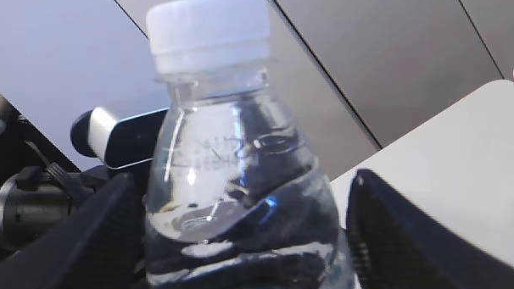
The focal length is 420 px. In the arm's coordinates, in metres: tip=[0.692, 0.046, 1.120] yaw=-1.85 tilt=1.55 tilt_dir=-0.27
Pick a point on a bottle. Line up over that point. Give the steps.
Bottle: pixel (226, 163)
Going straight down, the gripper lands at: (240, 183)
Error right in the picture ≈ 0.006 m (measured in the arm's xy plane; from this camera angle, the point appears left of the landing spot)
Error up in the picture ≈ -0.015 m (measured in the arm's xy plane; from this camera angle, the point appears above the landing spot)
Picture right, in the arm's axes = (cos(yaw), sin(yaw)) = (cos(-1.85), sin(-1.85)) = (-0.276, -0.961)
Picture up, in the arm's axes = (-sin(yaw), cos(yaw)) = (0.961, -0.276)
Move = error right × picture right + error up × picture up = 0.006 × (-0.276, -0.961) + (-0.015) × (0.961, -0.276) = (-0.016, -0.002) m
Target = tip + move = (0.692, 0.046) + (-0.016, -0.002) = (0.676, 0.044) m
Length of the move = √((-0.016)² + (-0.002)²) = 0.016 m
Lined up before moving (within 0.02 m)? 0.016 < 0.02, so yes
